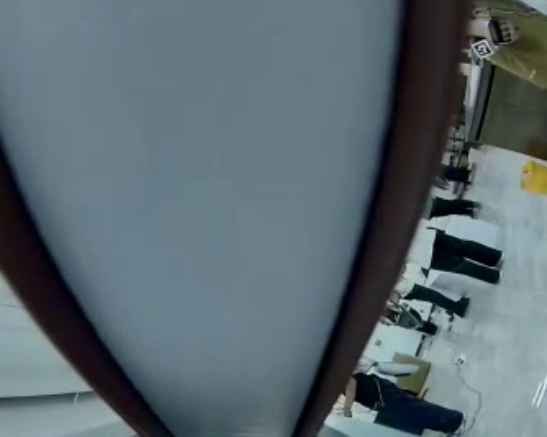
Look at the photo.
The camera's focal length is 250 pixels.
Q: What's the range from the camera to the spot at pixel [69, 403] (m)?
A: 1.15
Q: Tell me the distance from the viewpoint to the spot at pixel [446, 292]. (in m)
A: 3.34
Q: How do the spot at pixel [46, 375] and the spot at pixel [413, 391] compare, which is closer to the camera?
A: spot at pixel [46, 375]
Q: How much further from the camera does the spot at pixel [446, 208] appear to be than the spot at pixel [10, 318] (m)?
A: 2.92
